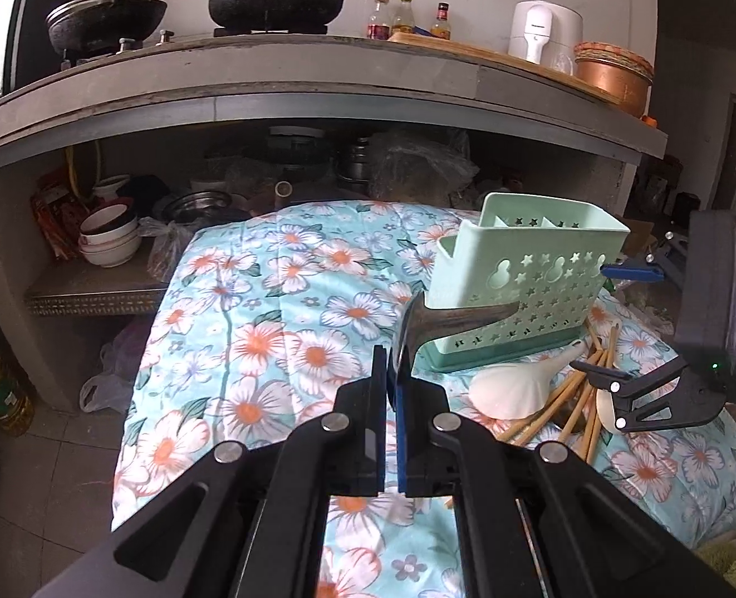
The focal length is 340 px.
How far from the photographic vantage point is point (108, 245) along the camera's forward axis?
562 mm

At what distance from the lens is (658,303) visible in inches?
52.54

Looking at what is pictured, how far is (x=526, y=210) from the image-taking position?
0.29m

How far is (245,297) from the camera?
13.22 inches

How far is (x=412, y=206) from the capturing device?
1.667 ft

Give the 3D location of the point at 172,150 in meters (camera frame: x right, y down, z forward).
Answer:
(-0.578, -0.415, 0.806)

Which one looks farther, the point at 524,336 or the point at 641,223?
the point at 641,223

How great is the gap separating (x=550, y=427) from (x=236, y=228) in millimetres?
460

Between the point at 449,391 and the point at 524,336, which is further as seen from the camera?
the point at 524,336

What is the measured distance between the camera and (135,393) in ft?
0.78

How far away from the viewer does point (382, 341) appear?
30.3 centimetres

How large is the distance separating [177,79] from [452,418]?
470mm

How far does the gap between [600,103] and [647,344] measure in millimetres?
466

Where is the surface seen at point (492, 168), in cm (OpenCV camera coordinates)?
(39.3, -41.2, 97.9)

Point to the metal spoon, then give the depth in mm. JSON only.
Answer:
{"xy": [460, 318], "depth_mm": 123}

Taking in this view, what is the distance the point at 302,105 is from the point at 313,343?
1.135 ft

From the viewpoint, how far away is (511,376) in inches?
10.26

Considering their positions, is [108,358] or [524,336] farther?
[108,358]

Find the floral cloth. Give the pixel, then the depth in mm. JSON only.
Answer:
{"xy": [276, 307], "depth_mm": 319}

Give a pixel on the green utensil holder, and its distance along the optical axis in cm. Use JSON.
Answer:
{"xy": [527, 280], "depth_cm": 25.0}
